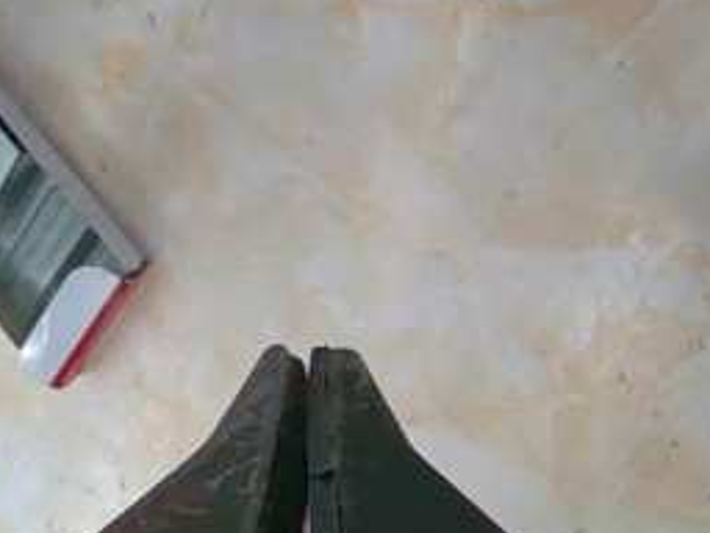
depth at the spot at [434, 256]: 22.3cm.
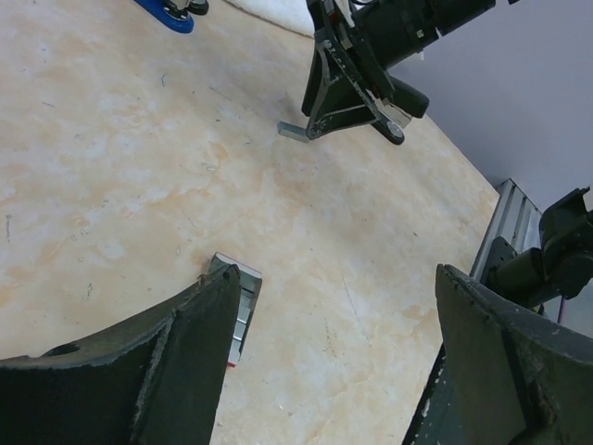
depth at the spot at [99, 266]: 25.9cm.
